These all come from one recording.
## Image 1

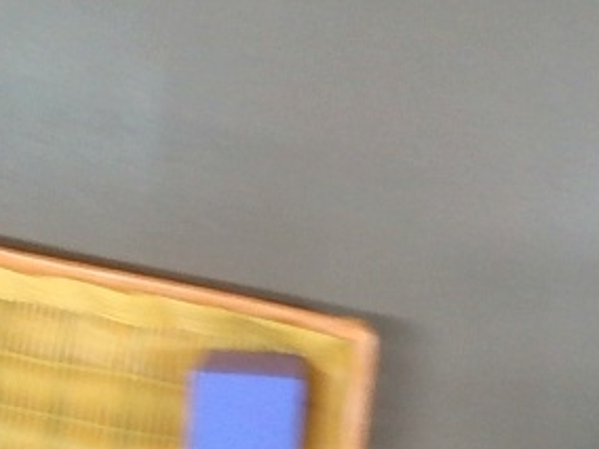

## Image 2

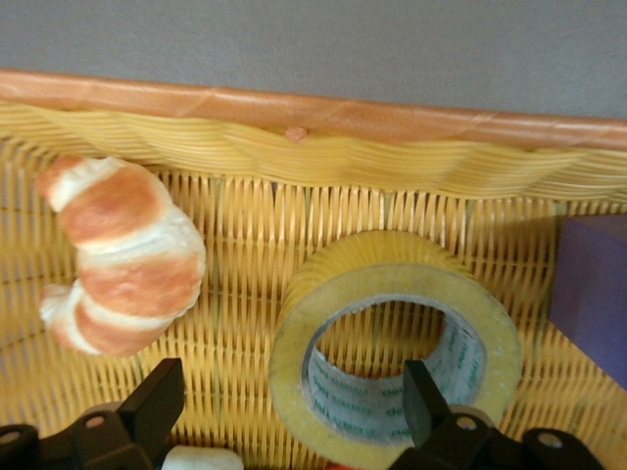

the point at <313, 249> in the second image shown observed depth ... 0.206 metres
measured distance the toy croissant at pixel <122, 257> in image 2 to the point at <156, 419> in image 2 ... 0.067 metres
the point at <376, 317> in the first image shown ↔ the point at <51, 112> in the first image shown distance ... 0.238 metres
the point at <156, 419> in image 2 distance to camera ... 0.126 metres
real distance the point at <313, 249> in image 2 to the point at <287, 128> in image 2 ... 0.084 metres
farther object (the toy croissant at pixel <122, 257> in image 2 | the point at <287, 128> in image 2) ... the toy croissant at pixel <122, 257> in image 2
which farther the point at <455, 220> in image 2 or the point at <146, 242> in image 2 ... the point at <455, 220> in image 2
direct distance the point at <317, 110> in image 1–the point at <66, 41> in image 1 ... 0.159 metres
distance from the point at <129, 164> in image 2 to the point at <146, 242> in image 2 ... 0.038 metres
